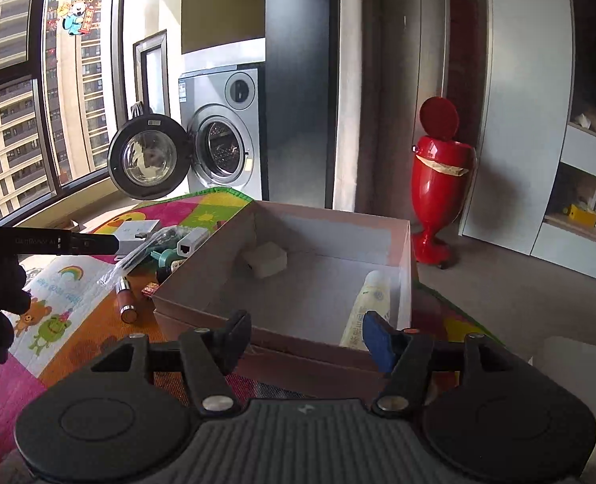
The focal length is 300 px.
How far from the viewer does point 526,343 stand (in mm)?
839

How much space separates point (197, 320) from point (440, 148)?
105.7 centimetres

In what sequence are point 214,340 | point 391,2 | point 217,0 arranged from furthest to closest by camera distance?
point 217,0
point 391,2
point 214,340

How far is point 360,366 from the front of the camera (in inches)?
6.87

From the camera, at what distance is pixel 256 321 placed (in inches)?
11.23

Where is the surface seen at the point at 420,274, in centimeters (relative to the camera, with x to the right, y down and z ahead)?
(53.8, 14.1, 122.0)

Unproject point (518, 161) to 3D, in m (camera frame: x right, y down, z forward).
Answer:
(1.081, -0.404, 1.127)

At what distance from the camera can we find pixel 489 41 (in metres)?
0.945

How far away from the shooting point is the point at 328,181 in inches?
50.36

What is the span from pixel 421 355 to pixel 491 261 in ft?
5.009

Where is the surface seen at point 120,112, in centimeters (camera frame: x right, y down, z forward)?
(-139.8, -102.0, 186.7)

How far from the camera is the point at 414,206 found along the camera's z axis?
46.54 inches

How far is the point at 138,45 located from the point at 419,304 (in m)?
2.313

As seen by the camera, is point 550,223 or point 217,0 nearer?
point 550,223

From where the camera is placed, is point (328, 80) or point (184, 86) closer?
point (328, 80)

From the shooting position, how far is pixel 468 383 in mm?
55

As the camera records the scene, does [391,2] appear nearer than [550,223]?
Yes

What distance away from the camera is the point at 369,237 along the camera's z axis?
34.5cm

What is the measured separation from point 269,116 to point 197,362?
1341 mm

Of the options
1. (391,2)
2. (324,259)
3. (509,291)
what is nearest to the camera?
(324,259)

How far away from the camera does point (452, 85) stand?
1.329m

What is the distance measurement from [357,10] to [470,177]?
0.788 metres

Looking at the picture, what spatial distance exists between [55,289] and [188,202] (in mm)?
294
